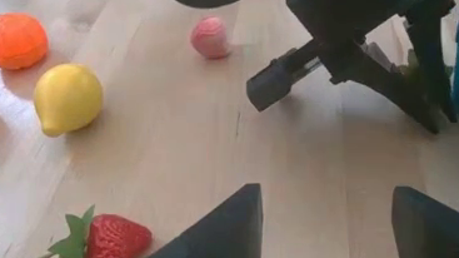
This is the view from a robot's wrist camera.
Which side of the photo, top or bottom, should a crop start from so that the small strawberry near 106,241 disappears before the lemon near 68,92?
=> bottom
To shove the lemon toward the middle of the image, which side of it do you press on, right or left?
=> left
Nudging the lemon sideways with fingers on its left side in the camera's view: away from the gripper or toward the gripper?
=> toward the gripper
